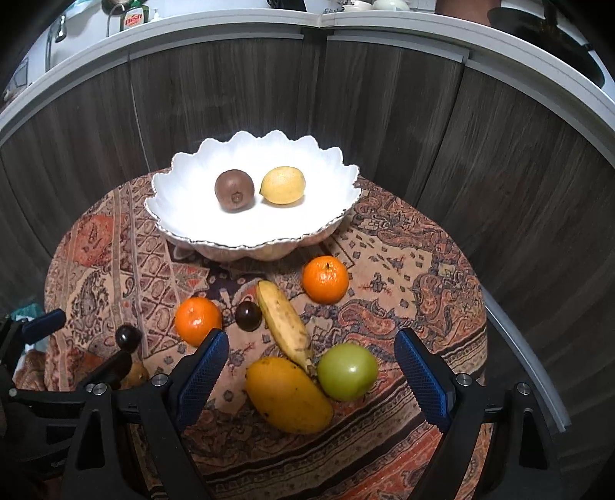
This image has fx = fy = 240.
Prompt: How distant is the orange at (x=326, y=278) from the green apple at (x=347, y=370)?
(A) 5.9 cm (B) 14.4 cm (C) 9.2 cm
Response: (C) 9.2 cm

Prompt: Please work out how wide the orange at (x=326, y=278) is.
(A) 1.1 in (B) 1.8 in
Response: (B) 1.8 in

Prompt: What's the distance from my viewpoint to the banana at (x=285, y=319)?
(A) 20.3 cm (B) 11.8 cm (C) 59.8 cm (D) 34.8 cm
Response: (A) 20.3 cm

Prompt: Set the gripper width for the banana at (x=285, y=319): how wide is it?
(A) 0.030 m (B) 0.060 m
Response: (A) 0.030 m

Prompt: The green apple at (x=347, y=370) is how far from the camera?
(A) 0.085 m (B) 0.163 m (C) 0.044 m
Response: (B) 0.163 m

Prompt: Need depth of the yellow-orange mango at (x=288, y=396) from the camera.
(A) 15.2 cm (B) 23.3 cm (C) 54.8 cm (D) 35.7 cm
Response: (A) 15.2 cm

